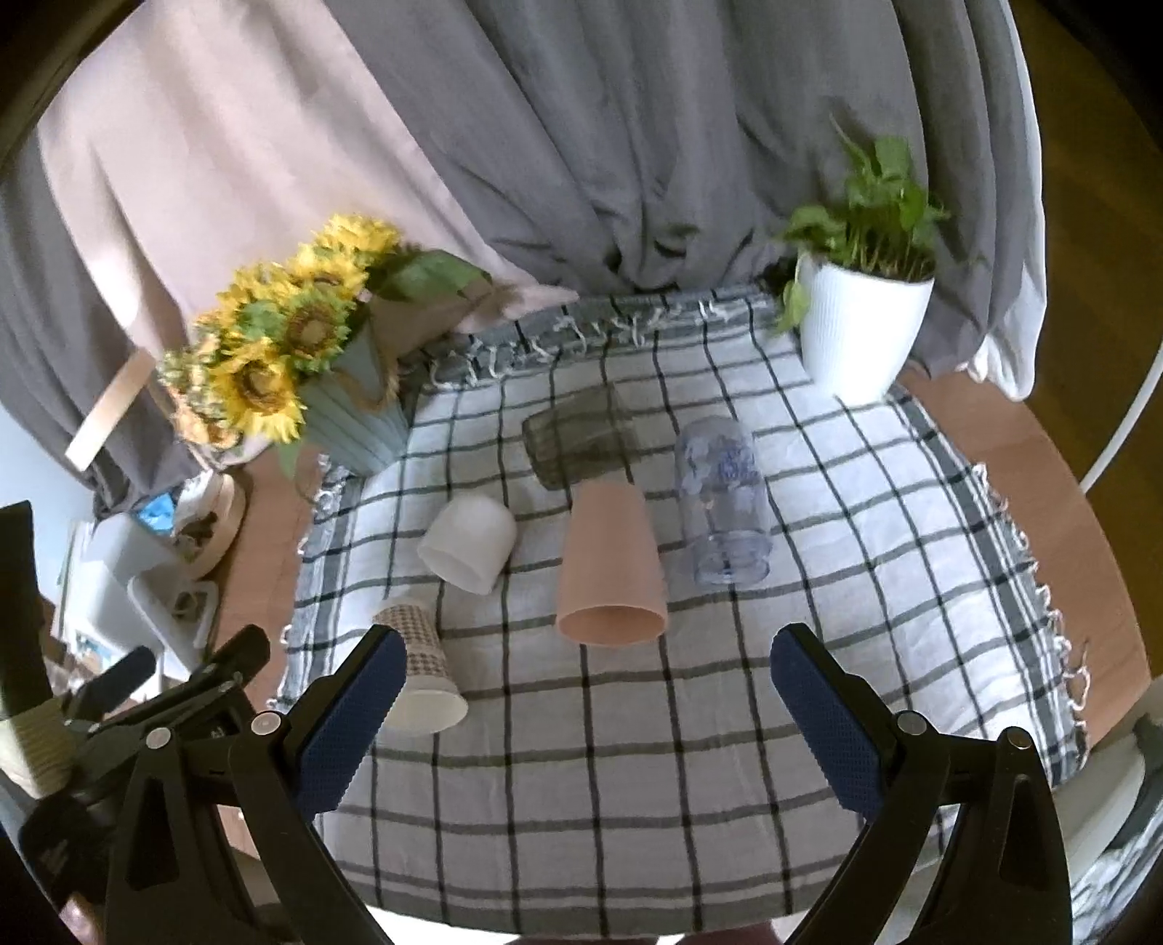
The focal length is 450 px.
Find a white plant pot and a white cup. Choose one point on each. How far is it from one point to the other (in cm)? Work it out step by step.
White plant pot: at (866, 328), depth: about 32.4 cm
White cup: at (471, 542), depth: about 32.6 cm
Difference in the image plane: about 38.4 cm
Depth difference = 32.6 - 32.4 = 0.2 cm
Straight-line distance = sqrt(difference in the image plane^2 + depth difference^2) = sqrt(38.4^2 + 0.2^2) = 38.4 cm
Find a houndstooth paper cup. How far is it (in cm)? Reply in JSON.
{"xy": [422, 673], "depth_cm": 27.2}
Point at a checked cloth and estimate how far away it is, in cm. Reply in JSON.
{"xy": [655, 800], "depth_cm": 24.3}
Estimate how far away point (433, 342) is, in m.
0.531
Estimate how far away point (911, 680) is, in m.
0.243
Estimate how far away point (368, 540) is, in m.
0.422
